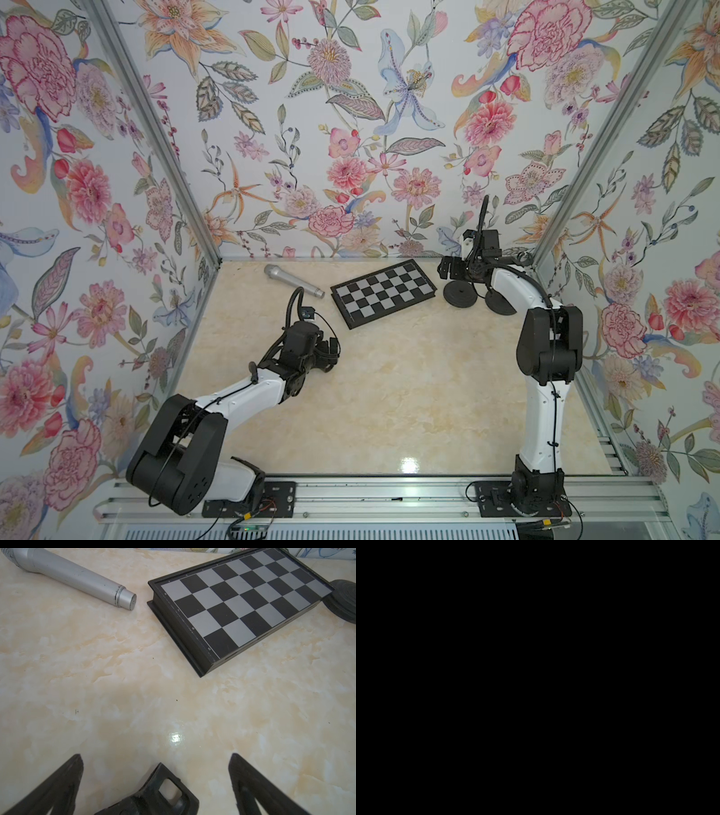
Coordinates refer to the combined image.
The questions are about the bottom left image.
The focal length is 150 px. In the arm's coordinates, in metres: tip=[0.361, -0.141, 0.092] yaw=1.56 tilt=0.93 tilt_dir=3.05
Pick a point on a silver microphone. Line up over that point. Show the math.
Silver microphone: at (74, 575)
Going straight down, the gripper lands at: (148, 760)
Gap right in the image ≈ -0.117 m
Gap up in the image ≈ 0.229 m
Image right, in the arm's axes = (cos(yaw), sin(yaw)) = (cos(1.56), sin(1.56)) = (0.011, 1.000)
Image up, in the arm's axes = (-sin(yaw), cos(yaw)) = (-1.000, 0.011)
Move = gap right · image right + gap up · image up = -0.117 · (0.011, 1.000) + 0.229 · (-1.000, 0.011) = (-0.230, -0.114) m
Target = tip + move = (0.361, -0.141) + (-0.230, -0.114) = (0.131, -0.255) m
Length of the move = √((-0.230)² + (-0.114)²) = 0.257 m
Lined up already (within 0.02 m)? 0.257 ≥ 0.02, so no
